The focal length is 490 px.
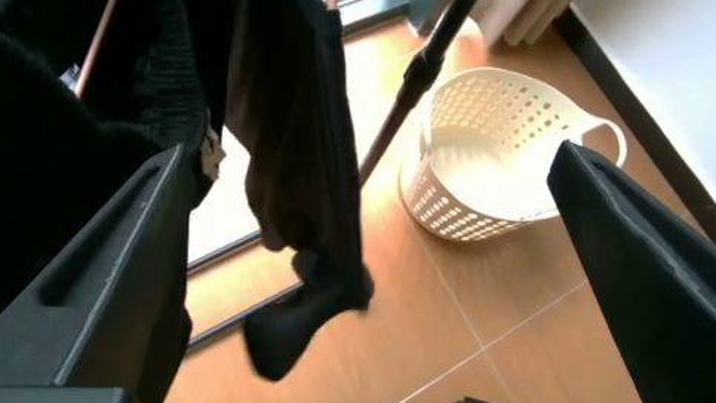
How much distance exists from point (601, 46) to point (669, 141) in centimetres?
33.7

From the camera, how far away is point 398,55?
148.7 cm

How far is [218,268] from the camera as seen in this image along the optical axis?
3.833 feet

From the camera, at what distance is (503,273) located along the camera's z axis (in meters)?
1.307

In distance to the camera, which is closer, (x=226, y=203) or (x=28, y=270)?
(x=28, y=270)

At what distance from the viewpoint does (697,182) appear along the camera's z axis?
1397mm

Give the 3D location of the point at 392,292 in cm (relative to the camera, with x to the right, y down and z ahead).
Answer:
(8.5, 23.0, 123.6)

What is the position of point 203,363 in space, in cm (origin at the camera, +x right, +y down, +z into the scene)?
(-35.1, 36.8, 109.3)

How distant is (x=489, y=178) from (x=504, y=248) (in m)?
0.195

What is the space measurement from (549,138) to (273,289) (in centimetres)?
77.1

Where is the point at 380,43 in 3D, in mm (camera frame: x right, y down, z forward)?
(68, -495, 1489)

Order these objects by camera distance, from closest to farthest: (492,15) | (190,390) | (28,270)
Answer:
1. (28,270)
2. (190,390)
3. (492,15)

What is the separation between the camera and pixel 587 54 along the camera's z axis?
1458 mm

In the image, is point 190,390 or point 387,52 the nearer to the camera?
point 190,390

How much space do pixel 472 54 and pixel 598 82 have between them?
395mm

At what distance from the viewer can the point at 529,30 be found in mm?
1452

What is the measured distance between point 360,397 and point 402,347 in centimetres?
15.4

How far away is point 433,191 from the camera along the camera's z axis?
1.059m

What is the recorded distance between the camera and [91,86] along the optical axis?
0.260 metres

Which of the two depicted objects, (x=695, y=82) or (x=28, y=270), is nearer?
(x=28, y=270)

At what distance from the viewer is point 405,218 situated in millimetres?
1309

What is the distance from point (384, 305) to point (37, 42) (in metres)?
1.072

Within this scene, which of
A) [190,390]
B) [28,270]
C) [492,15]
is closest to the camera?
[28,270]
